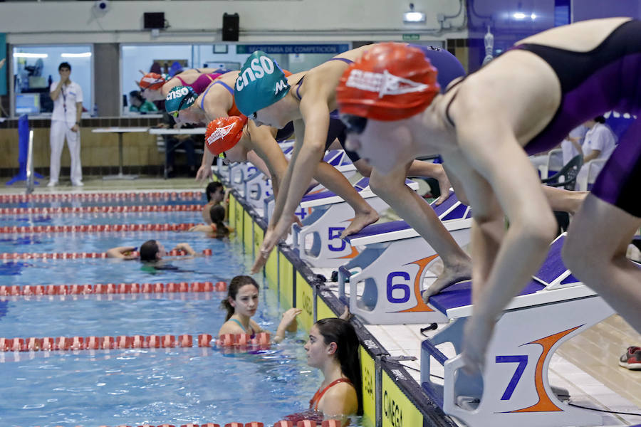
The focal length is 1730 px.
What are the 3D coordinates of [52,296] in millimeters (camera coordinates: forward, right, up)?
(13477, -2088, -646)

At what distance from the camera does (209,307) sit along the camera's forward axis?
12.8 meters

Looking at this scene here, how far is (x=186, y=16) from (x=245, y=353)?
22.2m

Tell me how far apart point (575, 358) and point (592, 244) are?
14.2ft

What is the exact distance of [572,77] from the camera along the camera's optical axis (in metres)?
3.72

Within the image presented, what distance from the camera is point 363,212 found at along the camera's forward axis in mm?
9562

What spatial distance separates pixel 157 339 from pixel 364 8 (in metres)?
22.3

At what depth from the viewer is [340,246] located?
1191 centimetres

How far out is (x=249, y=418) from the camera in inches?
321

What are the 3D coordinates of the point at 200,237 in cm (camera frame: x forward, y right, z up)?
(1894, -131, -26)

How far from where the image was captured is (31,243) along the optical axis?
18344 millimetres

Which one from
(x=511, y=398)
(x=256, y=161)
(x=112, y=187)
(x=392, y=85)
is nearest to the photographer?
(x=392, y=85)

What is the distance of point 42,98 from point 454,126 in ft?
96.5

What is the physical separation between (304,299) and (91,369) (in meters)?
1.95

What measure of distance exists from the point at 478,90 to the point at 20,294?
10474 millimetres

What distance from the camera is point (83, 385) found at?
920 centimetres

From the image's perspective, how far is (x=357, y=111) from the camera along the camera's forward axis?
340 centimetres

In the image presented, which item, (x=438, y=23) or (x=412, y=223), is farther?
(x=438, y=23)

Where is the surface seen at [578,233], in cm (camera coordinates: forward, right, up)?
(391, 58, -5)

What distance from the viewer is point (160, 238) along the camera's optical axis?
62.5ft

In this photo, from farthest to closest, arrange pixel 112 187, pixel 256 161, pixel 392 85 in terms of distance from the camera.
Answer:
pixel 112 187
pixel 256 161
pixel 392 85

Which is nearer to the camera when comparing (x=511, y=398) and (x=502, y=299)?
(x=502, y=299)

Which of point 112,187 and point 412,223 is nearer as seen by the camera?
point 412,223
